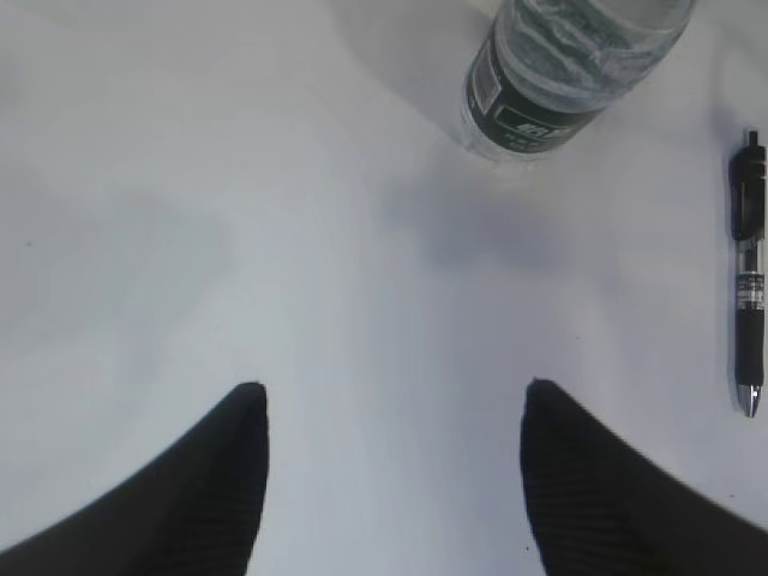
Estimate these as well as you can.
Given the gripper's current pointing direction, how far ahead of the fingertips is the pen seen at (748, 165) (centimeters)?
about 19.2 centimetres
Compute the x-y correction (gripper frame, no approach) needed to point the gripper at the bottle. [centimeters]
right by 5.3 centimetres, then up by 6.7 centimetres
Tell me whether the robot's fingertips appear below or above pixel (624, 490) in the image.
above
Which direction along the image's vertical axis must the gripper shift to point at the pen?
up
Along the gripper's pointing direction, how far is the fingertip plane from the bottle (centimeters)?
about 10.4 centimetres
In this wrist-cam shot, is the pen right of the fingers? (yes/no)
yes
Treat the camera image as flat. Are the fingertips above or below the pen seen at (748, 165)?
below
